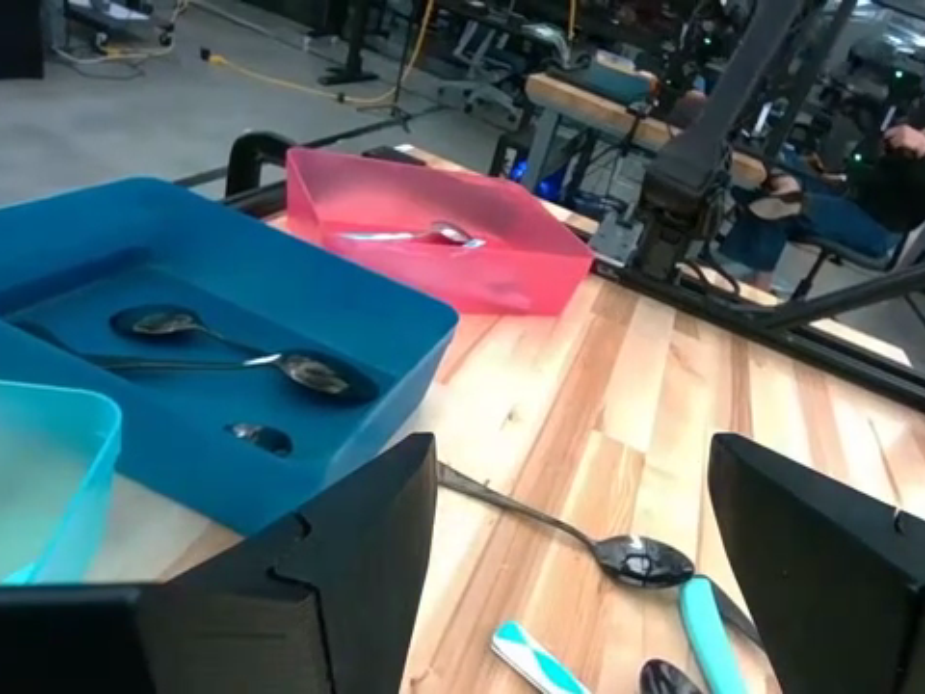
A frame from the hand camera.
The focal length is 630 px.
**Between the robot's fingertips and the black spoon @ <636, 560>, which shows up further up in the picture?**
The robot's fingertips are further up in the picture.

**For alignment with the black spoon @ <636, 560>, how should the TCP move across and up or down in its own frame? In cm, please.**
In gripper coordinates, pointing the fingers straight at the black spoon @ <636, 560> calls for a shift of 5.7 centimetres right and 17.6 centimetres down.

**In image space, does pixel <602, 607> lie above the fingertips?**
No.

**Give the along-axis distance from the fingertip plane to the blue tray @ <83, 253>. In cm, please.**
31.2 centimetres along the approach axis.

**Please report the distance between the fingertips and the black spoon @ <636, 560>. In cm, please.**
The fingertips are 27.1 centimetres from the black spoon @ <636, 560>.

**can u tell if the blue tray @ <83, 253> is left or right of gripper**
Should be left.

